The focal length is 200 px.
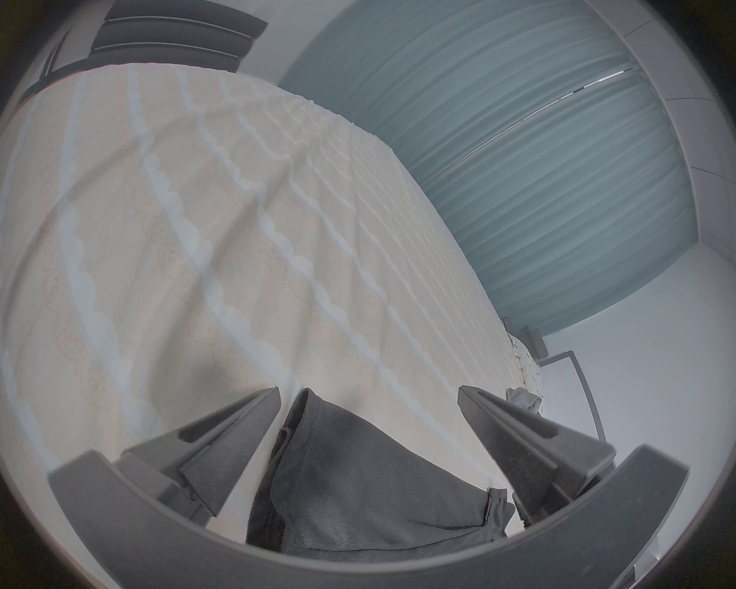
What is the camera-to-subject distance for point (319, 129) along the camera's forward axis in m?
0.348

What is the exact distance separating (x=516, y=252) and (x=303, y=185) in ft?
5.330

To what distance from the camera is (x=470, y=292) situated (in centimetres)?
73.7

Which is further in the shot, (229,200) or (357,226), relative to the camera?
(357,226)

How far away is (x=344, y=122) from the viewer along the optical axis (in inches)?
22.10

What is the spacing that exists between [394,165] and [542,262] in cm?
134.6

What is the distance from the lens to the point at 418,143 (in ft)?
3.832

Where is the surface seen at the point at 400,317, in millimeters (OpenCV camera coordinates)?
(43, 31, 256)

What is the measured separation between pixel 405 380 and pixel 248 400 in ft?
0.575

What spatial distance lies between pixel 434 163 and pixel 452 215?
1.318 feet

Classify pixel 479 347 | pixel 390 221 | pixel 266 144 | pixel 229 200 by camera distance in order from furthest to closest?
1. pixel 479 347
2. pixel 390 221
3. pixel 266 144
4. pixel 229 200

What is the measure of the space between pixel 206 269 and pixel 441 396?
302 millimetres

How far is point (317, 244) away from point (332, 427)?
16.3cm

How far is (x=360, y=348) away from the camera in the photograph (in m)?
0.182

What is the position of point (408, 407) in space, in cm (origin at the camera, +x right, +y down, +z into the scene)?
(4.5, 12.3, 19.6)

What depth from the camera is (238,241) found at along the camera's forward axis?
5.14 inches

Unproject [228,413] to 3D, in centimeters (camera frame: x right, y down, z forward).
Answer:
(-5.4, 4.7, 6.0)

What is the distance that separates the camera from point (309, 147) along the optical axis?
10.96 inches

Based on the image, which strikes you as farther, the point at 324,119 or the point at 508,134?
the point at 508,134

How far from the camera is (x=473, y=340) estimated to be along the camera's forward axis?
483mm

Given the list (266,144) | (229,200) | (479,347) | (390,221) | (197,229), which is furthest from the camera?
(479,347)

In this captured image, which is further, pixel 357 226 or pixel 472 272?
pixel 472 272

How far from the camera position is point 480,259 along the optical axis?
1418 millimetres
